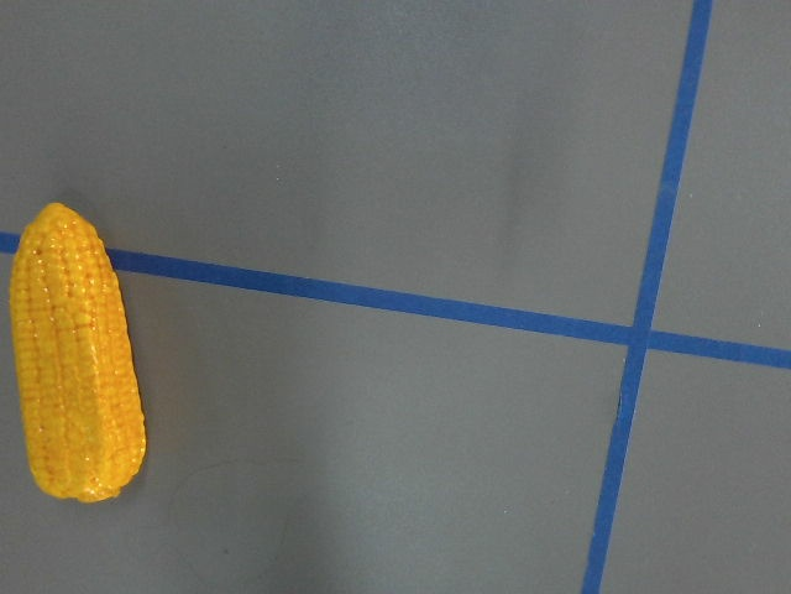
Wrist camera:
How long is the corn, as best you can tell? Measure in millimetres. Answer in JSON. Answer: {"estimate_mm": 134}
